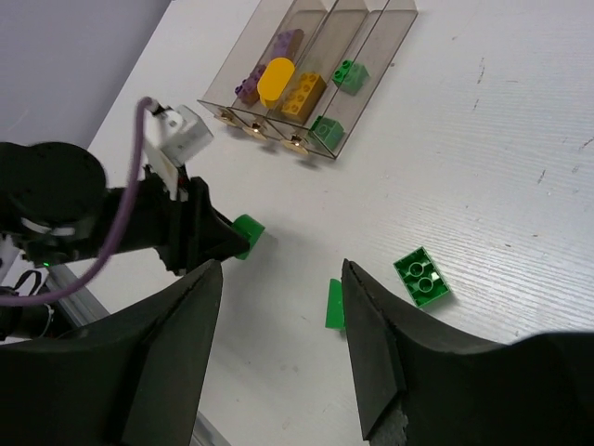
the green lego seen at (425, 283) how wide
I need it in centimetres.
Just about 3.1 centimetres.
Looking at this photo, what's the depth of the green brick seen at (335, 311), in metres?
Somewhere near 0.342 metres.
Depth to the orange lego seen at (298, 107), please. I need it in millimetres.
Roughly 483 millimetres from the viewpoint.
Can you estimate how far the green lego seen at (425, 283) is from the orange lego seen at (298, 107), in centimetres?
My estimate is 28.7 centimetres.
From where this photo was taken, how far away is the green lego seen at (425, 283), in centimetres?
The camera is 32.4 centimetres from the green lego seen at (425, 283).
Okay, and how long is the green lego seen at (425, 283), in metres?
Best guess, 0.045 metres.
